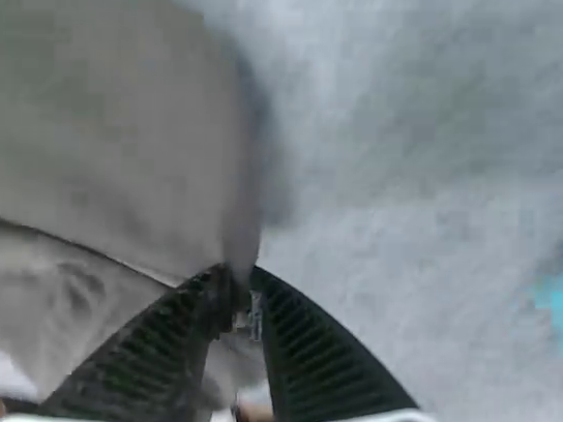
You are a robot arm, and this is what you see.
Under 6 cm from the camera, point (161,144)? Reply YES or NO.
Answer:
NO
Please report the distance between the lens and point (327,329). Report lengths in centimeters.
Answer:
10.5 cm
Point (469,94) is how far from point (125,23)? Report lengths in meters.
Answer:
0.082 m
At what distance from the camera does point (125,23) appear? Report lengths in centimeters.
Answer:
10.4 cm
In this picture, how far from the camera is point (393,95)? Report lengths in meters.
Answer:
0.117 m
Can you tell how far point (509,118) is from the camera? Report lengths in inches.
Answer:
4.7 in
